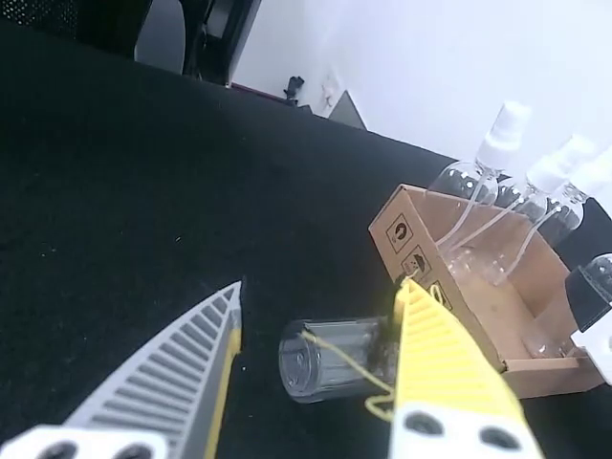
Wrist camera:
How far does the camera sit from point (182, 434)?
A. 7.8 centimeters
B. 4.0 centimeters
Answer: A. 7.8 centimeters
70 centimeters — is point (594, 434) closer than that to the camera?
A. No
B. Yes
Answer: B. Yes
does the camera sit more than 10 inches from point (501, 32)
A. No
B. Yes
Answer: B. Yes
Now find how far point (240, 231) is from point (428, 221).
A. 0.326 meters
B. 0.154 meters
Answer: B. 0.154 meters
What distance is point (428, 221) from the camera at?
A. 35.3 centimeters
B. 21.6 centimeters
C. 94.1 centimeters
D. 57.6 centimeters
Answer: A. 35.3 centimeters
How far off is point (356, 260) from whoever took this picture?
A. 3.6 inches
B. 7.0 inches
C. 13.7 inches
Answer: C. 13.7 inches
